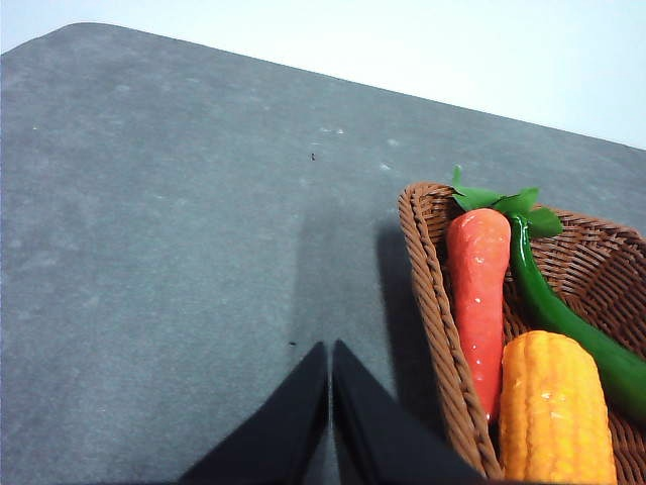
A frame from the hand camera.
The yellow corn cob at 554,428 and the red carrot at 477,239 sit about 12 centimetres from each other.
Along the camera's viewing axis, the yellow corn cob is 20 centimetres out.
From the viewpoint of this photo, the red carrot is 29 centimetres away.
